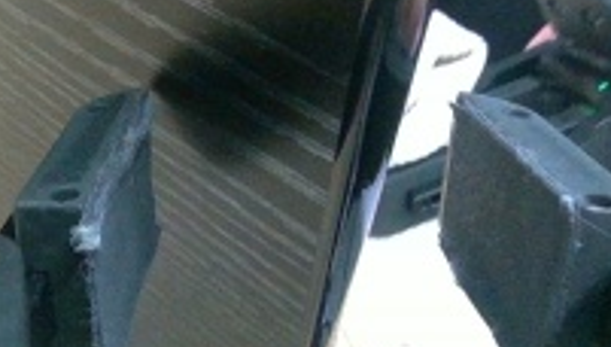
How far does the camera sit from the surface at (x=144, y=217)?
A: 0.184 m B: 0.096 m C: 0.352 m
B
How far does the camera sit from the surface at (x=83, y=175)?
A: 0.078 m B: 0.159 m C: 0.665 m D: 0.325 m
A
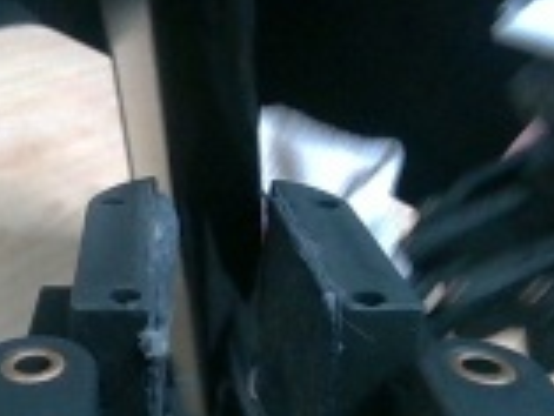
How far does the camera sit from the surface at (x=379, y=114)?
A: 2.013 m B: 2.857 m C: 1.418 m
C
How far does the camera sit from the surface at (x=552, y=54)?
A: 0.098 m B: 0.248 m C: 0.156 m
B
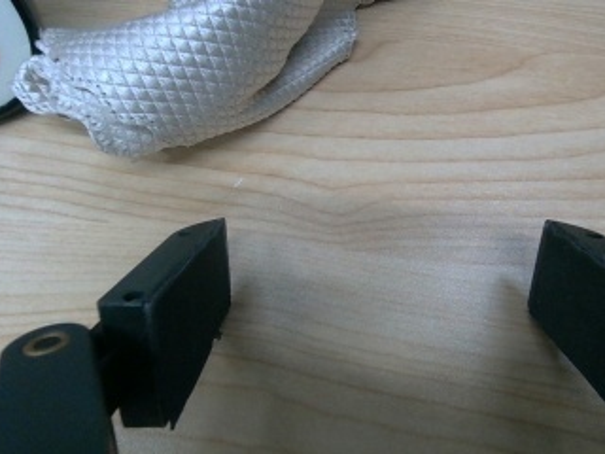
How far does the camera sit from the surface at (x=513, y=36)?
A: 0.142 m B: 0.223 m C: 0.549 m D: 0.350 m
A
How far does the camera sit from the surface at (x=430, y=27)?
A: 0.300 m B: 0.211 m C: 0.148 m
C
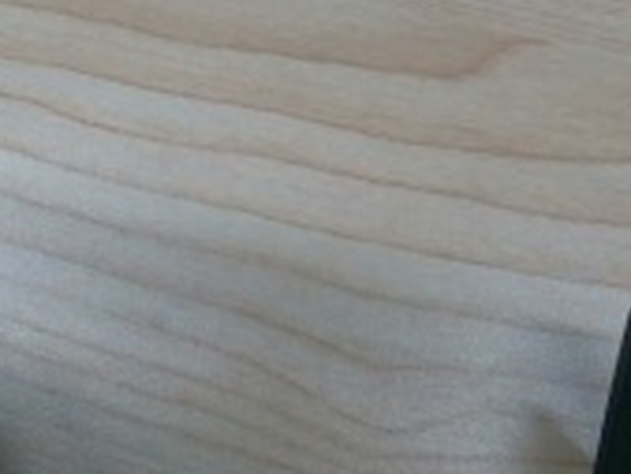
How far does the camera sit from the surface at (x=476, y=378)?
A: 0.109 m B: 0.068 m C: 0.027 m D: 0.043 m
A
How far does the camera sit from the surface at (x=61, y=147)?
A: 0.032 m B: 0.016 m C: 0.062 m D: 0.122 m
D
